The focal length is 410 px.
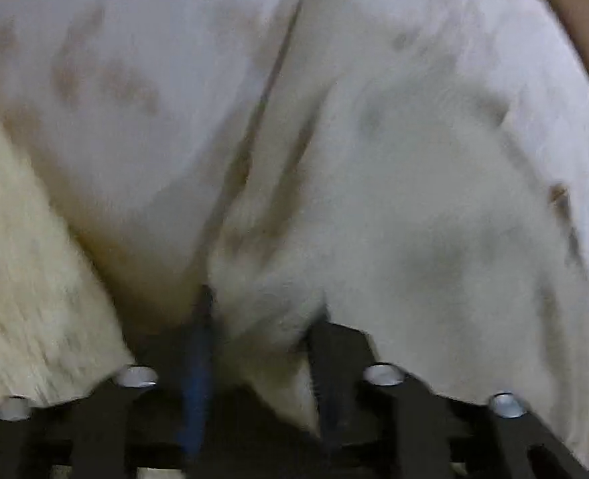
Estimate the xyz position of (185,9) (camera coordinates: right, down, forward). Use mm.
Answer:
(-52, -112, 175)

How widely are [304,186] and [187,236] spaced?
2.25 inches

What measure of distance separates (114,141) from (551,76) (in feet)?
2.146

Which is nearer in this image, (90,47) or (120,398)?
(120,398)

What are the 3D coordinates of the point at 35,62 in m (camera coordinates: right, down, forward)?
(-0.104, -0.069, 0.132)

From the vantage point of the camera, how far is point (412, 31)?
0.295 meters

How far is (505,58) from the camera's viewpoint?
418mm

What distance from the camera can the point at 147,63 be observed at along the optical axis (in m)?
0.161

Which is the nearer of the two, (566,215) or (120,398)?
(120,398)

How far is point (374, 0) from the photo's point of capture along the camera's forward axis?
0.273 metres

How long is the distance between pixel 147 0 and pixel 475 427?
20.4cm

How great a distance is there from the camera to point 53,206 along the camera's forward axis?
137mm

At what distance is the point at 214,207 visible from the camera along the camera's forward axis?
174 millimetres

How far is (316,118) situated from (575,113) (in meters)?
0.635

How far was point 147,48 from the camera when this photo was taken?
0.161 metres

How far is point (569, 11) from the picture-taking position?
2.309ft

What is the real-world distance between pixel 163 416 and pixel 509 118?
426 mm

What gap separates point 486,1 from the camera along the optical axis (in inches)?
17.05

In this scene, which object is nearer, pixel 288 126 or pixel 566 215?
pixel 288 126

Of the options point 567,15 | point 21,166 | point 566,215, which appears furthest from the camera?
point 567,15

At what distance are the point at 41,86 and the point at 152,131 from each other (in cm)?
5.1

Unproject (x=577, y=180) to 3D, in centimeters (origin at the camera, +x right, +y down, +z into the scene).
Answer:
(42.3, -7.3, 50.6)

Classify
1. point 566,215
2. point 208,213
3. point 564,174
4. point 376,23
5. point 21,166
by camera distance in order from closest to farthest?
point 21,166
point 208,213
point 376,23
point 566,215
point 564,174
